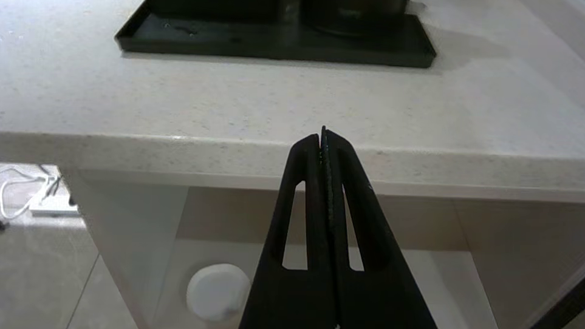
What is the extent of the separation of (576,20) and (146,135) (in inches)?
20.86

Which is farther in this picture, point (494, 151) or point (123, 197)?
point (123, 197)

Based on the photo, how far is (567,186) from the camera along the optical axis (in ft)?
1.163

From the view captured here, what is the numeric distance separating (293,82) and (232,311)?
376 mm

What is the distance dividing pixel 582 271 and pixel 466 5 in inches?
14.84

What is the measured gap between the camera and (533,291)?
0.536 meters

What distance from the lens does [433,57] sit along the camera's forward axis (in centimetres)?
41.5

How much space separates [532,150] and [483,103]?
69 millimetres

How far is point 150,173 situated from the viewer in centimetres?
36.2

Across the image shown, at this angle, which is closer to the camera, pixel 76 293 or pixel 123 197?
pixel 123 197

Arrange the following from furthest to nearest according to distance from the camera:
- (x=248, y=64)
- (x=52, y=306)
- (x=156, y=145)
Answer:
(x=52, y=306)
(x=248, y=64)
(x=156, y=145)

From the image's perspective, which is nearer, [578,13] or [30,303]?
[578,13]

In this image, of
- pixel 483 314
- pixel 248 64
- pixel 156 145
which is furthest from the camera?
pixel 483 314

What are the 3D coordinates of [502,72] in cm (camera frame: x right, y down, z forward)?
(23.3, -10.2, 43.2)

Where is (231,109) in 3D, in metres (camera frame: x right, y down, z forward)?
(-0.056, -0.049, 0.354)

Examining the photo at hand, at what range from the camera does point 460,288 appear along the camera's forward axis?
2.159 feet

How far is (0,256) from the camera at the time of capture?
1172mm

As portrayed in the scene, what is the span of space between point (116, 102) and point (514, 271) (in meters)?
0.584

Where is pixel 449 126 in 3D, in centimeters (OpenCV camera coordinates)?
(14.4, -3.5, 35.8)

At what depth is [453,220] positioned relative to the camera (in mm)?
748

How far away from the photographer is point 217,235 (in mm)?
698

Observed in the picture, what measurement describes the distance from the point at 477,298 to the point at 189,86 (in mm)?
572

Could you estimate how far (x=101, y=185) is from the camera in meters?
0.407
